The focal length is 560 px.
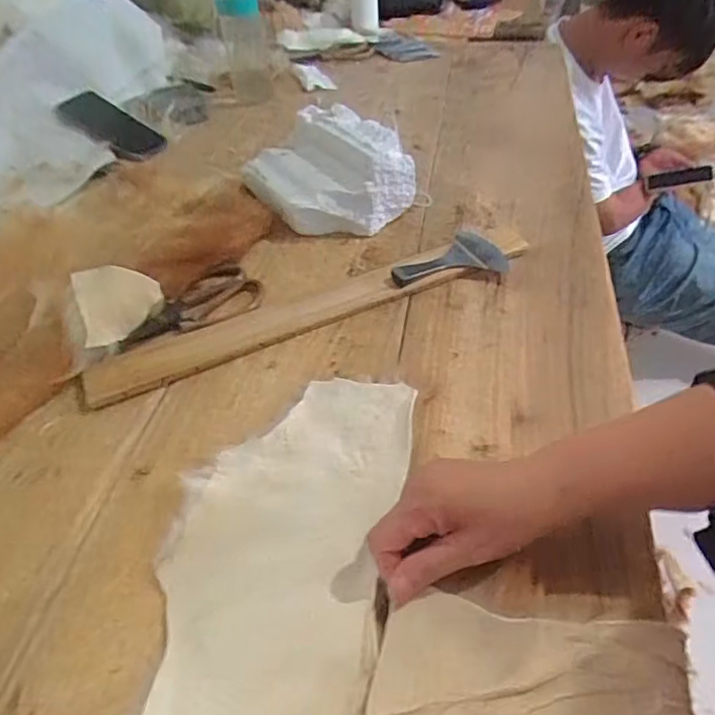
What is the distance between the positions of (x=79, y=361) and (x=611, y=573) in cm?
48.3

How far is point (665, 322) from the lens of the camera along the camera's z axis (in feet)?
4.996

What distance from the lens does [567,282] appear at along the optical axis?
625 millimetres

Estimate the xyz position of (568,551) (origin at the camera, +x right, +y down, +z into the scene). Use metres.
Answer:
(0.148, 0.136, 0.397)

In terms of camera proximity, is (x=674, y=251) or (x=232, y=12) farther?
(x=674, y=251)

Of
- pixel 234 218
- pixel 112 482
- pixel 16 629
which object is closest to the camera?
pixel 16 629

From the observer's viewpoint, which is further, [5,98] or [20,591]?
[5,98]

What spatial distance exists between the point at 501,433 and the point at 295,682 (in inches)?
9.78

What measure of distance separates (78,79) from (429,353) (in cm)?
71.2

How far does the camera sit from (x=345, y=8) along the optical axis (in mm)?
1104

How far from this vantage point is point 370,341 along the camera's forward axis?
1.861ft

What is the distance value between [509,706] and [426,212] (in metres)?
0.560

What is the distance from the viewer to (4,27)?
30.14 inches

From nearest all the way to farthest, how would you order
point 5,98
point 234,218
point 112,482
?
point 112,482
point 234,218
point 5,98

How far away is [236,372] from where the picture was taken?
54.1 centimetres

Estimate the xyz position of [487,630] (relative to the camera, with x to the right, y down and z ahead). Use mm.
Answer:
(82, 173, 358)

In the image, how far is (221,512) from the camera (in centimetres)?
42.8

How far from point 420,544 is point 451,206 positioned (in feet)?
1.632

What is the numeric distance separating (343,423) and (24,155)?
64.5cm

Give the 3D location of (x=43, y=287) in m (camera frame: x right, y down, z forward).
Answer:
(-0.329, -0.074, 0.589)

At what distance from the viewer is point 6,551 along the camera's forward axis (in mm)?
423

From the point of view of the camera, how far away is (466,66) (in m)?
1.106

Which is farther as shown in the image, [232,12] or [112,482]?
[232,12]
